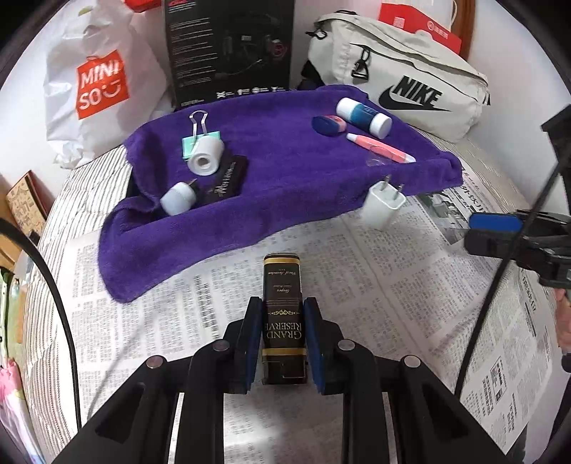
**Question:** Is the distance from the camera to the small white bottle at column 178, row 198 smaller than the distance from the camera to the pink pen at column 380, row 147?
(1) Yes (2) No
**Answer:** 1

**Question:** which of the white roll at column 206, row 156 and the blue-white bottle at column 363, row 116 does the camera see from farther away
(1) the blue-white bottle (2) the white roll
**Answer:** 1

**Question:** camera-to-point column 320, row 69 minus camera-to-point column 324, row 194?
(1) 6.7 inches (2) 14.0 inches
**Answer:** 1

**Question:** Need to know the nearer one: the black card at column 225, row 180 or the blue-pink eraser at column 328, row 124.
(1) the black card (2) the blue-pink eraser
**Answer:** 1

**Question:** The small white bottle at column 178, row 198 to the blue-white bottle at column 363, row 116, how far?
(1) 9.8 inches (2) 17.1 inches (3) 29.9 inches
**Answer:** 1

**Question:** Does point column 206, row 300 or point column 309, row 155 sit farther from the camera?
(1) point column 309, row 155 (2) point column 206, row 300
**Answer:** 1

